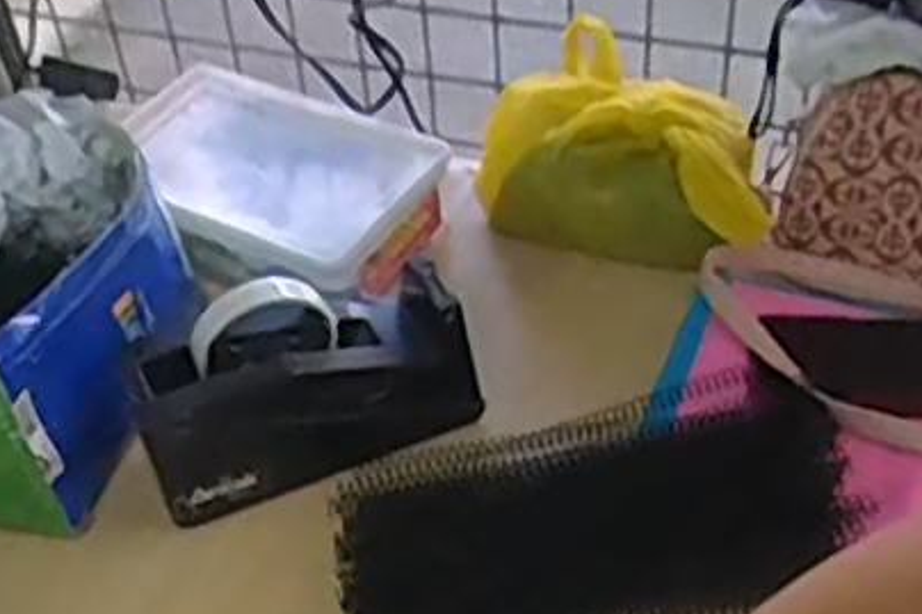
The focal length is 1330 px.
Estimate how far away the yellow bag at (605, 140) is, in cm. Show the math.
Opposite edges: (481, 144), (754, 146)
True size ≈ 18.0 cm
Size in pixels = √((754 − 481)² + (146 − 144)²) = 273 px
Distance from the camera = focal length × true size ÷ size in pixels = 1330 × 18.0 ÷ 273 = 87.7 cm
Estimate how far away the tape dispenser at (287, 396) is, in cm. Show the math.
Opposite edges: (141, 443), (468, 334)
True size ≈ 20.9 cm
Size in pixels = √((468 − 141)² + (443 − 334)²) = 345 px
Distance from the camera = focal length × true size ÷ size in pixels = 1330 × 20.9 ÷ 345 = 80.6 cm
